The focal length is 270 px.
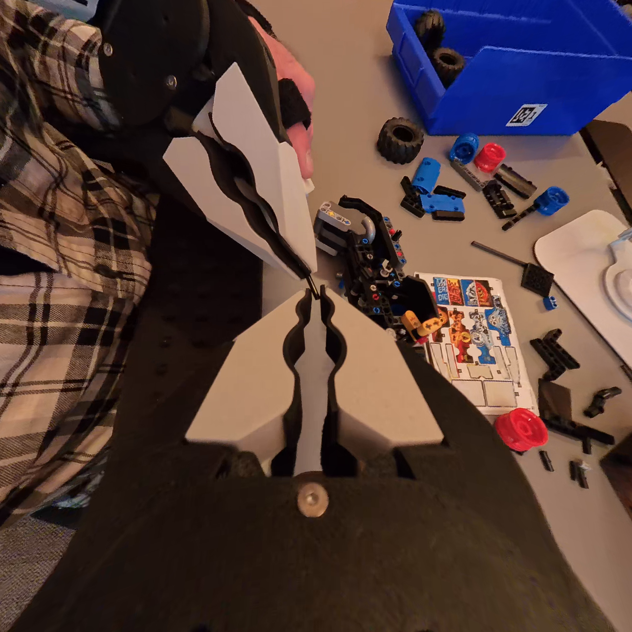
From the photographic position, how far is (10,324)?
13.4cm

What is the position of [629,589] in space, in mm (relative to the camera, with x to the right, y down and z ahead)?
(251, 219, 212)

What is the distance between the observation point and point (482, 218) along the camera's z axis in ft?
1.09

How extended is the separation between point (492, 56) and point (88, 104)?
40.3 cm

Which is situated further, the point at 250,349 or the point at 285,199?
the point at 285,199

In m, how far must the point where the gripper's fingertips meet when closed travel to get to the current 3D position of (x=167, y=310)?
0.14

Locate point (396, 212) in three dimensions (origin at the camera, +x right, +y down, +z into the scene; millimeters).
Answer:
(96, -123, 316)

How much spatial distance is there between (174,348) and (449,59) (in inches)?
22.11

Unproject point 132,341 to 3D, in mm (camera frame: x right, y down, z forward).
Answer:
(-142, 20, 205)

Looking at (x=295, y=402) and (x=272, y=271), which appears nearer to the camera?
(x=295, y=402)

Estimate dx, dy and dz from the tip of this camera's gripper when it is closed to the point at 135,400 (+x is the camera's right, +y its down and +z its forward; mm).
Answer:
(-130, 76, 38)

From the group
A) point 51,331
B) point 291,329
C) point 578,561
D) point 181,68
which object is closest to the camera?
point 291,329

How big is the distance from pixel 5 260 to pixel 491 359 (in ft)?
1.21

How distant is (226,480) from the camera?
0.05 m

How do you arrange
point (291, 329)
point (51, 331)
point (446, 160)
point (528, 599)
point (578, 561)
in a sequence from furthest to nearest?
point (446, 160)
point (578, 561)
point (51, 331)
point (291, 329)
point (528, 599)

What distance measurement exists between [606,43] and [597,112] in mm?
91

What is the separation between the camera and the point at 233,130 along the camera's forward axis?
0.428 feet

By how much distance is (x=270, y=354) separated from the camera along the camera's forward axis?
0.291 feet

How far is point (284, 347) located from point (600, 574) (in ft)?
1.09

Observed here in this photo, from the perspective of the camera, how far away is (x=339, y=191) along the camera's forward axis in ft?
1.03

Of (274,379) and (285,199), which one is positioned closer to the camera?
(274,379)

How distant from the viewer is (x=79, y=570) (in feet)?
0.14

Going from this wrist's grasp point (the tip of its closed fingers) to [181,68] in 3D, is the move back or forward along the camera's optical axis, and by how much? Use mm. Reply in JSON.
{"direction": "back", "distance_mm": 26}

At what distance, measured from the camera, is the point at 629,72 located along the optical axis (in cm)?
33.2

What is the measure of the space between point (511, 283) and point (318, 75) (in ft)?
1.28

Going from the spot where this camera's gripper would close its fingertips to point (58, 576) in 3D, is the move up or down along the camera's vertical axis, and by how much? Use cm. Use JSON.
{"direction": "down", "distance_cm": 5.7}

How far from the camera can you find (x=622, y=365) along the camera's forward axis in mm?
285
